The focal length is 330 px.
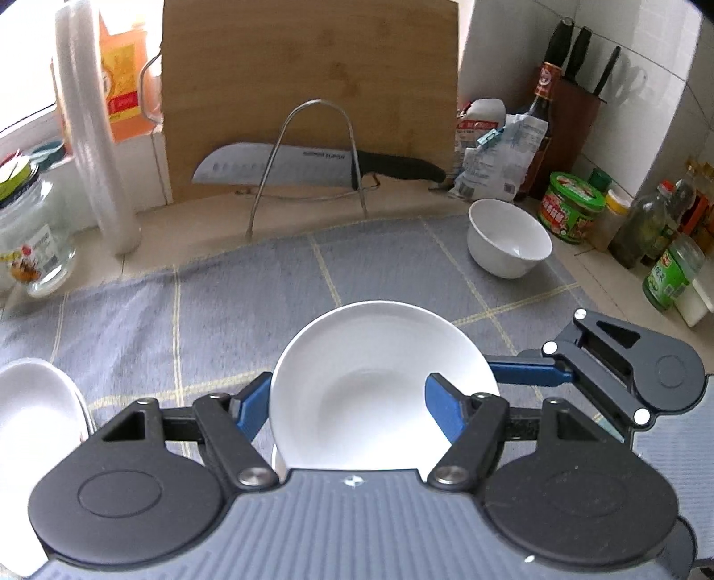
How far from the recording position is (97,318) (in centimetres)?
26.8

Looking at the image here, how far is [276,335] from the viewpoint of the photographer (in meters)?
0.290

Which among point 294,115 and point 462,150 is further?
point 462,150

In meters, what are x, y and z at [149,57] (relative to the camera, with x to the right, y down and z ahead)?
(-0.244, -0.288, 0.260)

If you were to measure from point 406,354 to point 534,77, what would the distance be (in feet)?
1.942

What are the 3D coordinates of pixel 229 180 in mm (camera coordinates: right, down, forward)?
(-133, -128, 325)

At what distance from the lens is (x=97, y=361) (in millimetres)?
238

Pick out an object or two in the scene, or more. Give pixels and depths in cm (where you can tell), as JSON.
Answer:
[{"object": "glass jar", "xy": [31, 241]}, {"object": "wooden cutting board", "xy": [308, 67], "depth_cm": 29.3}, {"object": "wire rack", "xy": [308, 165]}, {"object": "white bowl", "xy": [357, 379], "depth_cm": 16.7}, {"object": "grey checked mat", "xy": [223, 312], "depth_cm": 29.8}]

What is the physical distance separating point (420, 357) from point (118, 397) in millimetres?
247

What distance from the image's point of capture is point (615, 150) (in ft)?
1.359

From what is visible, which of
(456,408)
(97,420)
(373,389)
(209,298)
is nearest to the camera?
(456,408)

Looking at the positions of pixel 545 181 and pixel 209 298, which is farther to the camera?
pixel 545 181

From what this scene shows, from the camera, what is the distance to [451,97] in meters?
0.371

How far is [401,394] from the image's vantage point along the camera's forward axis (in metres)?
0.167

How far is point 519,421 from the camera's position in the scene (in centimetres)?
8.8

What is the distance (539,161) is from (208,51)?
499 millimetres

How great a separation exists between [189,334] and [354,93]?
1.020ft

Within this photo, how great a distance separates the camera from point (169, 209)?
395mm
